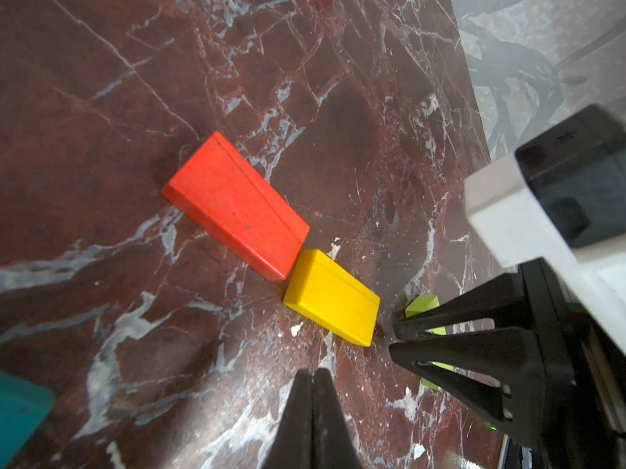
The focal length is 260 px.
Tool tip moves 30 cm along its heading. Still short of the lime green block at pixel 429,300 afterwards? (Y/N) N
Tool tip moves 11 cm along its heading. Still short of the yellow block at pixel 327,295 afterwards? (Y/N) N
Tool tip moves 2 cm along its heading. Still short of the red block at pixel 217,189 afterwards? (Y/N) Y
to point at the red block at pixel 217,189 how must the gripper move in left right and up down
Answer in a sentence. Shift it 3.8 cm to the left and 5.6 cm up.
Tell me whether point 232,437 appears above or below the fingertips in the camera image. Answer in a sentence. In the camera image, point 232,437 is below the fingertips.
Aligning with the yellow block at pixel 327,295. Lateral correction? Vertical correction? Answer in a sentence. 0.7 cm to the right and 0.0 cm up should do it.
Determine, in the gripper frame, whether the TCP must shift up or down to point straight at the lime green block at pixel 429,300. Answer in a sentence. In the end effector's frame, pointing straight at the lime green block at pixel 429,300 requires the gripper to move down.
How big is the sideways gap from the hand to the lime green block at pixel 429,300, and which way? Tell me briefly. Estimate: 9.4 cm to the right.
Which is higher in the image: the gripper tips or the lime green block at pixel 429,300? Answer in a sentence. In the image, the lime green block at pixel 429,300 appears higher than the gripper tips.
